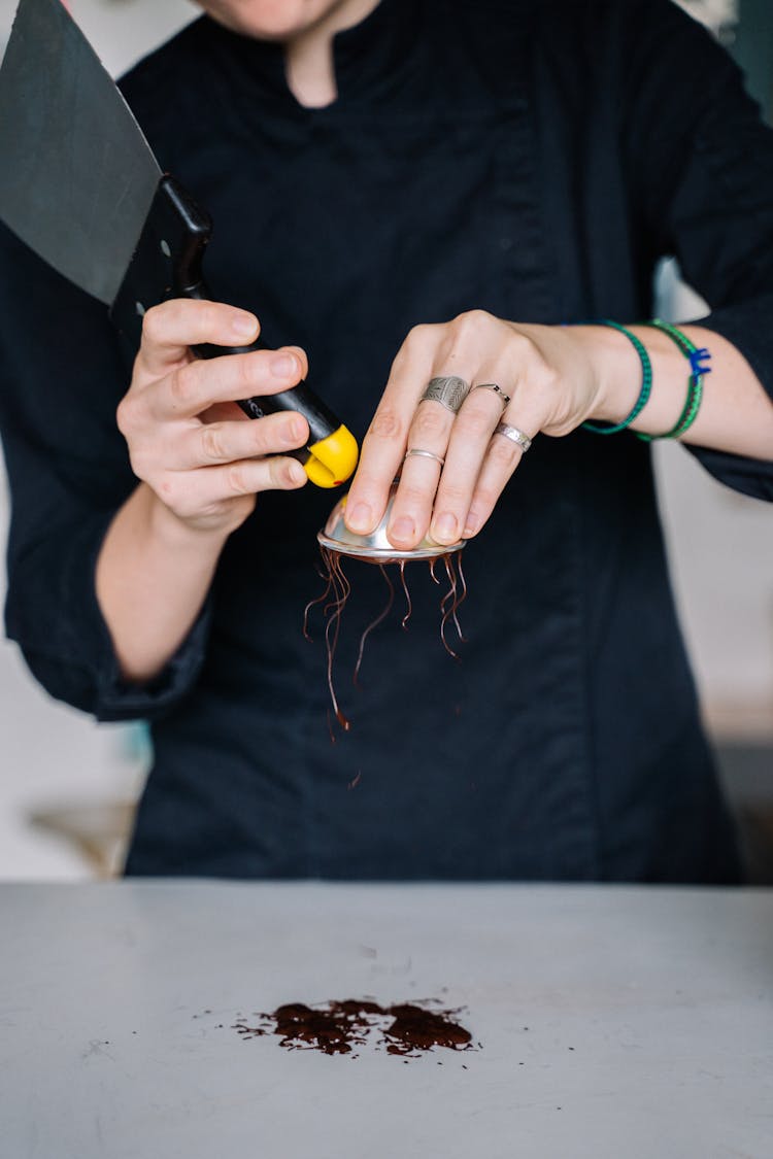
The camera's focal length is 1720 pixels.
the black knife handle near [185, 278] depth ... 857 millimeters
direct distance the black knife handle near [185, 278]–pixel [759, 972] ... 460 millimeters
the green beaded bracelet near [693, 381] distance from lens ... 922 millimeters
pixel [203, 972] depth estimate ... 901 millimeters
pixel [523, 579] depth (from camera) ... 1087 millimeters
closest between pixel [641, 219] and pixel [759, 972] ... pixel [759, 972]
